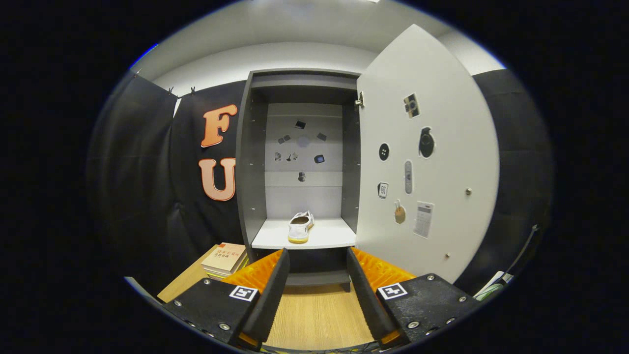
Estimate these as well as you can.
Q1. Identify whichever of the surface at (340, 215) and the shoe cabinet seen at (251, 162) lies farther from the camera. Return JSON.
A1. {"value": "surface at (340, 215)"}

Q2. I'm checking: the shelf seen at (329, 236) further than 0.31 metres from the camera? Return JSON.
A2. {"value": true}

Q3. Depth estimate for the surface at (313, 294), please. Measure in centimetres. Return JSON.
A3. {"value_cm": 48.9}

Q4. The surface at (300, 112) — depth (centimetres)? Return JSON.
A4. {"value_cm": 68.4}

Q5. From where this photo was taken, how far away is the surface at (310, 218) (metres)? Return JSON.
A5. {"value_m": 0.554}

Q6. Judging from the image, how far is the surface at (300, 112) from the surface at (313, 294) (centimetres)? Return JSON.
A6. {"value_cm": 90.0}

